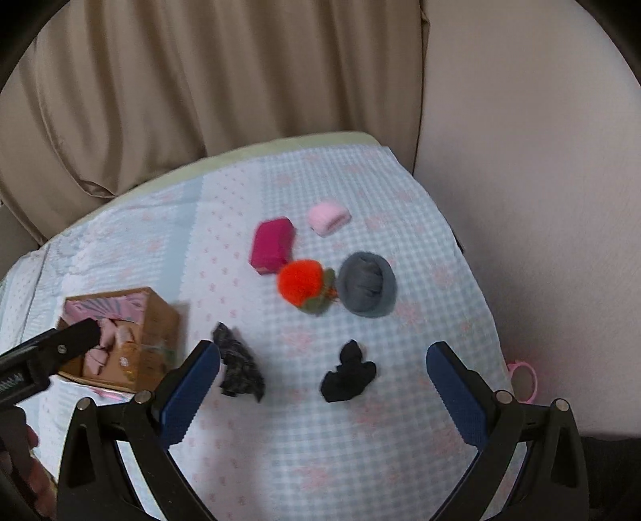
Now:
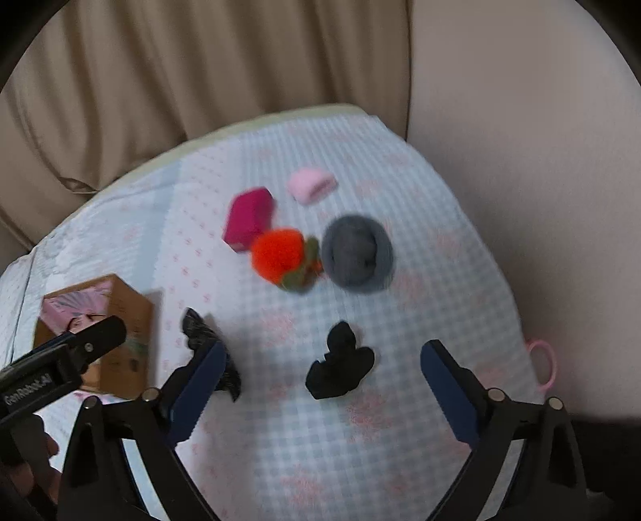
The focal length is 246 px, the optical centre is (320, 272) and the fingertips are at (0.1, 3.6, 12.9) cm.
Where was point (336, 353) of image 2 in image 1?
[346, 365]
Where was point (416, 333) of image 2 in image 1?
[412, 351]
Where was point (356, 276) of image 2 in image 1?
[364, 305]
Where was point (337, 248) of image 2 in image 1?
[350, 279]
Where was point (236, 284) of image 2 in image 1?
[261, 303]
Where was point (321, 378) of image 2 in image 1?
[333, 385]
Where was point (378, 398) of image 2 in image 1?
[378, 403]
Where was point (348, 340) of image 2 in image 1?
[356, 355]
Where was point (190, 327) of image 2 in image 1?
[221, 339]
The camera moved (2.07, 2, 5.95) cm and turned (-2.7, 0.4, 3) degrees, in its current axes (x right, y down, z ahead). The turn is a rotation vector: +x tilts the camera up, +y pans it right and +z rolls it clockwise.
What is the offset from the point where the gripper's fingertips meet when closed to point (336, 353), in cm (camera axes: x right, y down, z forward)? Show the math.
Match in image 1: (346, 365)
Lens distortion: too large to triangulate
Depth: about 24.3 cm
Right of the camera: about 1.6 cm
Down from the camera: about 8.4 cm
Offset = (right, down, depth) - fingertips = (1.6, 8.4, 24.3) - (0.1, 3.6, 12.9) = (1.5, 4.8, 11.4) cm
If I closed now, would that point be between the fingertips? no
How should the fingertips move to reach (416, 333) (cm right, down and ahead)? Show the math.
Match in image 1: (412, 351)
Lens distortion: small
Corrected for the turn = (412, 351) rotated by (2.7, -0.4, -3) degrees = (412, 333)
Disparity in x = 412 - 416 = -4 px, too small to triangulate
Depth: about 26.5 cm
Right of the camera: about 11.2 cm
Down from the camera: about 7.1 cm
Offset = (right, down, depth) - fingertips = (11.2, 7.1, 26.5) - (0.1, 3.6, 12.9) = (11.1, 3.5, 13.6) cm
If I closed now, would that point be between the fingertips? no
